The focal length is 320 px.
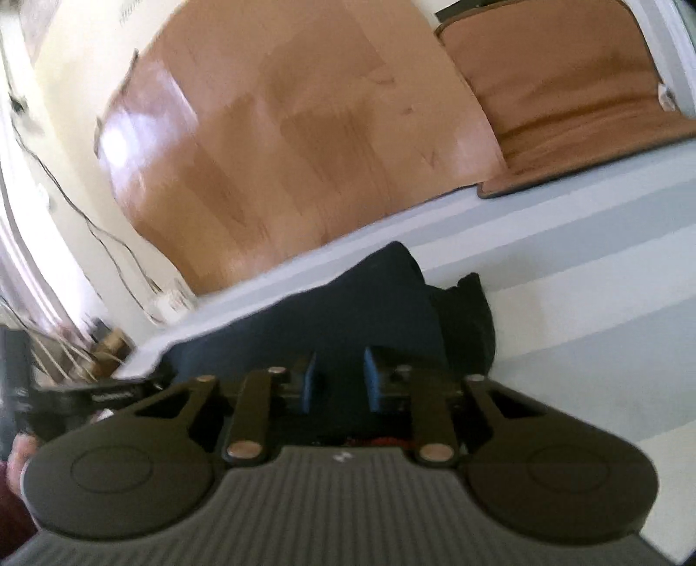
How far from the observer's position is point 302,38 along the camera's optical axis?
0.385m

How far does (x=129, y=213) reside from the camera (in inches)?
26.54

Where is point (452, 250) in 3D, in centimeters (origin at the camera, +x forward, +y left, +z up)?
(26.6, -9.2, 2.9)

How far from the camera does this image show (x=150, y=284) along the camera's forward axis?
0.828 meters

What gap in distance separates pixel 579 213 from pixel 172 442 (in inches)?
10.62

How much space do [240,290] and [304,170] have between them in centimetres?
24.9

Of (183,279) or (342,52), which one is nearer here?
(342,52)

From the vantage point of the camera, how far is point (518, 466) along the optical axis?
0.048 metres

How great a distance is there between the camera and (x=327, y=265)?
1.428 ft

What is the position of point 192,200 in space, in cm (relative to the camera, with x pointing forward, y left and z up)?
(61.9, 32.2, 17.9)

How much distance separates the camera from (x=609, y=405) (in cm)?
8.7

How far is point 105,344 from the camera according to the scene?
29.26 inches

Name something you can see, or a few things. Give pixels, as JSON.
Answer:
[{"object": "garment", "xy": [348, 314]}]

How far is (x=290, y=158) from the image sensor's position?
51.2cm

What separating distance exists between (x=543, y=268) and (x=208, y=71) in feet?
1.910

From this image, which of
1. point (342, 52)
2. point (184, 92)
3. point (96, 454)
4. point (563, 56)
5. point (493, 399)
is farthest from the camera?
point (184, 92)

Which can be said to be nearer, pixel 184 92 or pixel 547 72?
pixel 547 72

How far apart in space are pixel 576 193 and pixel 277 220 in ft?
1.633
